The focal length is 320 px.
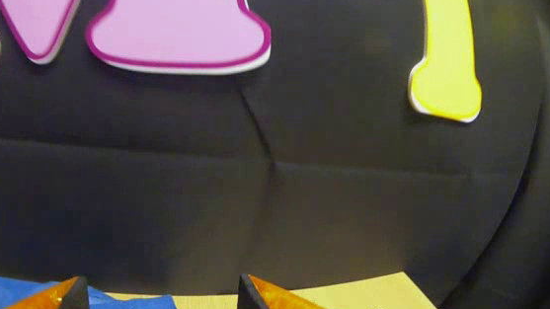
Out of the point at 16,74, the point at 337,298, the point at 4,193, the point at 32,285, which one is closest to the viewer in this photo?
the point at 16,74

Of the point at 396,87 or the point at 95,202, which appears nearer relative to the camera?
the point at 95,202

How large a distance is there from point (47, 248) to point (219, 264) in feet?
0.66

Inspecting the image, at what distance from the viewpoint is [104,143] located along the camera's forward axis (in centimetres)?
24.6

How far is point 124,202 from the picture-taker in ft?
0.91

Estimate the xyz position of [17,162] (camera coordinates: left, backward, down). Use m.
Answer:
(0.237, -0.223, 0.007)

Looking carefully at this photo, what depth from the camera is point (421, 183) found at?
0.39 meters

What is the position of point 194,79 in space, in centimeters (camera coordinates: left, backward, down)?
(6.4, -24.8, -7.1)

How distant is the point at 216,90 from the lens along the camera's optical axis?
0.26 m

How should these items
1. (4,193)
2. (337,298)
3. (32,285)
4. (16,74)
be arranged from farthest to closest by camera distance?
(337,298) → (32,285) → (4,193) → (16,74)

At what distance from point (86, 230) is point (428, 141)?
1.355 feet

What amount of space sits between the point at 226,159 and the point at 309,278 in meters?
0.24

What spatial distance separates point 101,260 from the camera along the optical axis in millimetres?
297

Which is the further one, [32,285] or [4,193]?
[32,285]

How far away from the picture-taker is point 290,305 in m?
0.12

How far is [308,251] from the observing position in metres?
0.38

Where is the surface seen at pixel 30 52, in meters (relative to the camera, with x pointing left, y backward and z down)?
(0.191, -0.190, -0.101)

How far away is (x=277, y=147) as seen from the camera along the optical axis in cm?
30.0

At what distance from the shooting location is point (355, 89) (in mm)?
302

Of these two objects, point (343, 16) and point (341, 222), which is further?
point (341, 222)

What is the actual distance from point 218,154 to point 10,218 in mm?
240

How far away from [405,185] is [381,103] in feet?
0.43

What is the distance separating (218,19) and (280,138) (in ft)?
0.43
